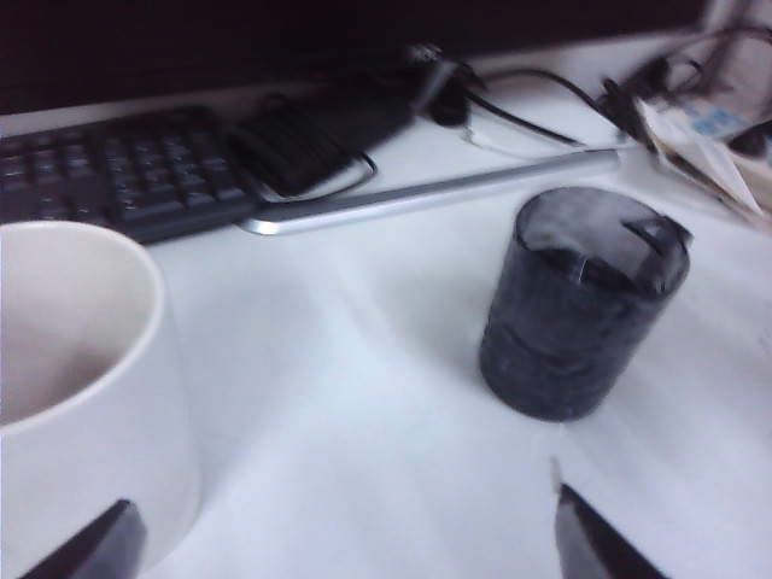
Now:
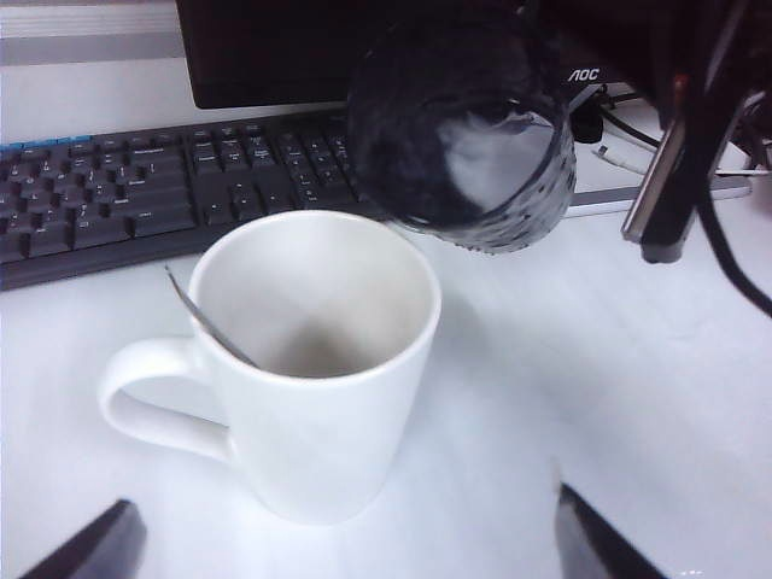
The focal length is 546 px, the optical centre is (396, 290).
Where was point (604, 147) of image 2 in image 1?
[472, 131]
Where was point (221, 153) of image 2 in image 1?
[32, 166]
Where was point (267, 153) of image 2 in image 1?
[86, 162]
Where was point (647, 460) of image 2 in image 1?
[493, 458]
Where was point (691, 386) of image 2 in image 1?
hidden
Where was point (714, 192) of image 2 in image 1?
[582, 168]
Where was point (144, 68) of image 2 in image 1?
out of view
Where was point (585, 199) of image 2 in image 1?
[447, 186]
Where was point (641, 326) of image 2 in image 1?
hidden
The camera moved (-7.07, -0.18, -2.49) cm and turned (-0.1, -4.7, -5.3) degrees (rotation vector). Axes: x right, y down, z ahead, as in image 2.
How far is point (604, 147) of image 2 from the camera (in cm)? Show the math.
Same point in image 1: (472, 131)
Lens distortion: small
Corrected for the turn = (472, 131) rotated by (0.1, 4.7, 5.3) degrees = (533, 137)
Disparity in x = 533 - 604 = -71 px
Pixels from centre = 533 - 396 = 137 px
Depth = (focal length · move right - pixels from centre · move ahead) / disparity = (546 · (-7.07) - 137 · (-2.49)) / (-71) = (-3860.22 - (-341.13)) / (-71) = -3519.09 / (-71) = 49.6 cm
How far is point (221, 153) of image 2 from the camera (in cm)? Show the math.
Same point in image 1: (32, 166)
Lens distortion: small
Corrected for the turn = (32, 166) rotated by (0.1, 4.7, 5.3) degrees = (105, 141)
Disparity in x = 105 - 221 = -116 px
Pixels from centre = 105 - 396 = -291 px
Depth = (focal length · move right - pixels from centre · move ahead) / disparity = (546 · (-7.07) - (-291) · (-2.49)) / (-116) = (-3860.22 - 724.59) / (-116) = -4584.81 / (-116) = 39.5 cm
